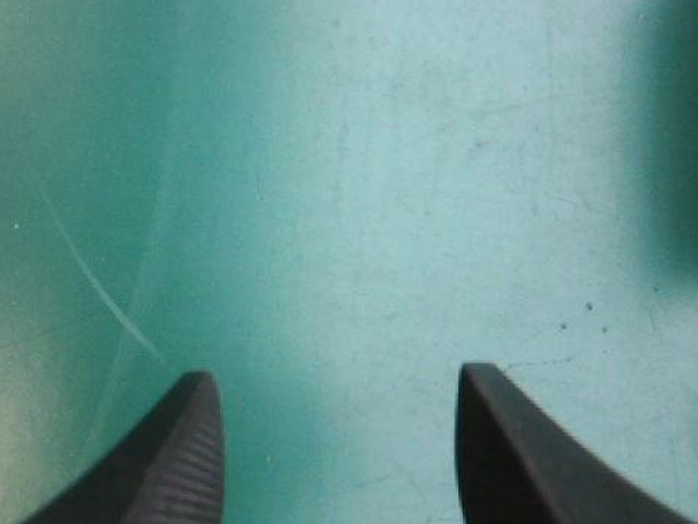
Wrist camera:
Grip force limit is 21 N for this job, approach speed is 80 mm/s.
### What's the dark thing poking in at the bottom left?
It's one of the gripper's fingers, dark and ridged.

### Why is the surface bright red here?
It's not red, it's teal green.

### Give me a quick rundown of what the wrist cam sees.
The view is filled by a smooth teal surface with a few pale streaks, small dark specks and scuff marks. Two dark gripper fingers poke in from the bottom edge with a gap between them. Nothing is being held between the fingers.

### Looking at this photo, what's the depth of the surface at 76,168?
28.2 centimeters

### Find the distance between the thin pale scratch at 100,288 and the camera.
27.5 centimeters

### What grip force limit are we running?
21 N

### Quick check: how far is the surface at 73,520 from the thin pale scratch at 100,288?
20.8 centimeters

